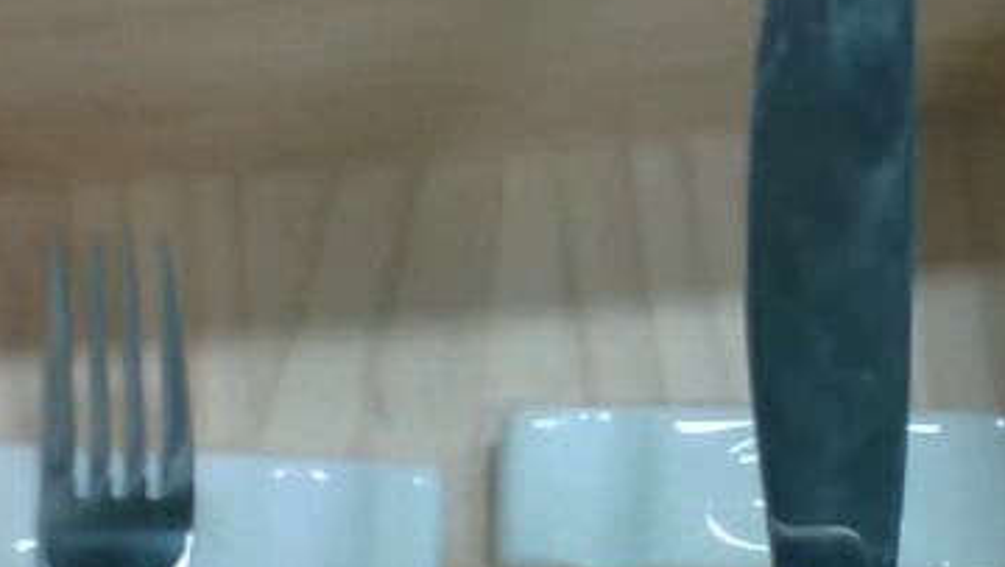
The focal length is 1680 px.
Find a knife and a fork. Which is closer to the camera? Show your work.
Knife: at (830, 194), depth ≈ 16.2 cm
Fork: at (115, 520), depth ≈ 31.7 cm
Depths: 16.2 < 31.7
Closer to the camera: knife
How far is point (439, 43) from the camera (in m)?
0.312
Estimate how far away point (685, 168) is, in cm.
35.3
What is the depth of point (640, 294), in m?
0.345
